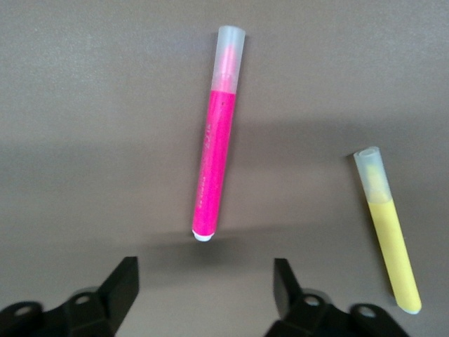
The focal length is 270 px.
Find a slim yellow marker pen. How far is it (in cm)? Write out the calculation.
Position in the image: (387, 227)
Endpoints: (377, 235), (400, 228)
Size in the image = √((400 - 377)² + (235 - 228)²) = 24 px
Actual size ≈ 1.5 cm
Depth = focal length × actual size / size in the image = 270 × 1.5 / 24 = 16.9 cm
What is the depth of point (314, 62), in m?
0.165
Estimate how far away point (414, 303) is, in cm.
19.7
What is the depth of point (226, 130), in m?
0.164
